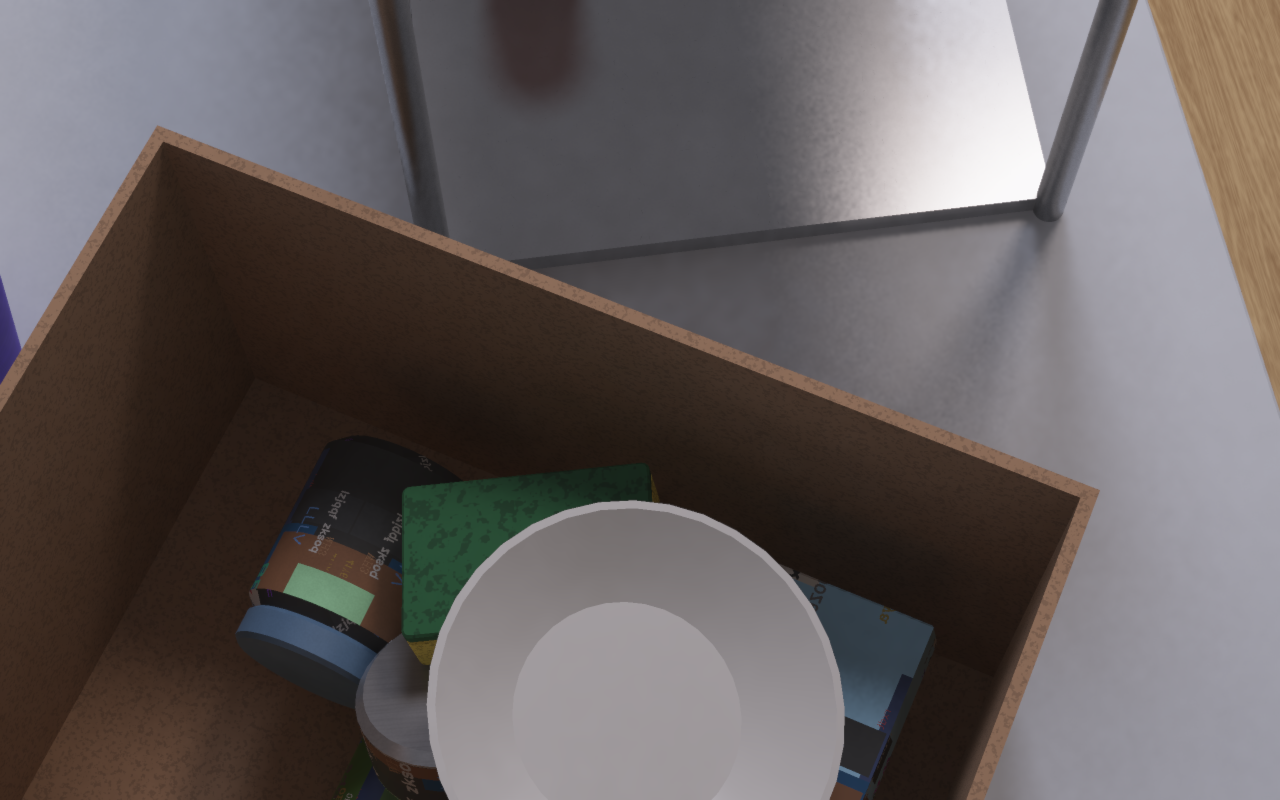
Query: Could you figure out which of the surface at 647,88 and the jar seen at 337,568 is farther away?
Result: The surface at 647,88.
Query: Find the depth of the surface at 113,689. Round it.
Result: It's 39 in away.
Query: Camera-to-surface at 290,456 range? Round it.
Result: Looks like 40 in.
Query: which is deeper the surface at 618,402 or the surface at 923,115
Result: Probably the surface at 923,115.
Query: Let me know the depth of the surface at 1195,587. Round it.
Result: I'd say 39 in.
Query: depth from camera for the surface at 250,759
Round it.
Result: It's roughly 38 in from the lens.
